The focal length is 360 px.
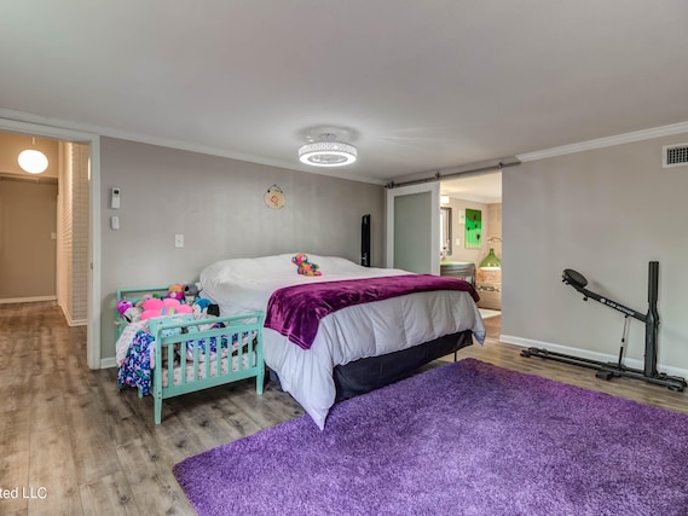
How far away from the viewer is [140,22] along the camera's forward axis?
169cm

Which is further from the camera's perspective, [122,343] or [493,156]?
[493,156]

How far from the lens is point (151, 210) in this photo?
11.5 feet

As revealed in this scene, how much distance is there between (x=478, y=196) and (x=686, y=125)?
4.06m

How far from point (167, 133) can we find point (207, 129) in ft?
1.42

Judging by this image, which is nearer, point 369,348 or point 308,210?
point 369,348

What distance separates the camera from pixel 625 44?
194 cm

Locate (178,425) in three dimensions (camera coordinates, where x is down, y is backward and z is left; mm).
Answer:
(1038, -2201, 1027)

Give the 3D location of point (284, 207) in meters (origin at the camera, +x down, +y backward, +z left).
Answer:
(-0.64, -4.55, 0.75)

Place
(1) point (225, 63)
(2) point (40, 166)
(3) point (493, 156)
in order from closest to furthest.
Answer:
(1) point (225, 63) < (3) point (493, 156) < (2) point (40, 166)

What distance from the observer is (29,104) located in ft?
8.71

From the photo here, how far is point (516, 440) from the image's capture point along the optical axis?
2118 millimetres

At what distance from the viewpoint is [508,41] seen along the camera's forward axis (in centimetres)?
190

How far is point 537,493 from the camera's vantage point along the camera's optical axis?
1670 millimetres

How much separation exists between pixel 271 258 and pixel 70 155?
343cm

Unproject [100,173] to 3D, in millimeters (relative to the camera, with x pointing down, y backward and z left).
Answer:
(-772, -3217, 2218)

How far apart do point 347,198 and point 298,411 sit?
11.1ft

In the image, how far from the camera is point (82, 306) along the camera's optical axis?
485 centimetres

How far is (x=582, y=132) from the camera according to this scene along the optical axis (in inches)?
133

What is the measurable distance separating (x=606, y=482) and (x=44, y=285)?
28.6 feet

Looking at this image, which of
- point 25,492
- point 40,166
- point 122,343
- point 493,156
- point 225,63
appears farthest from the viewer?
point 40,166

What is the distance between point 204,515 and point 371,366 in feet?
4.78

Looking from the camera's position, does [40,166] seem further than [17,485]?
Yes
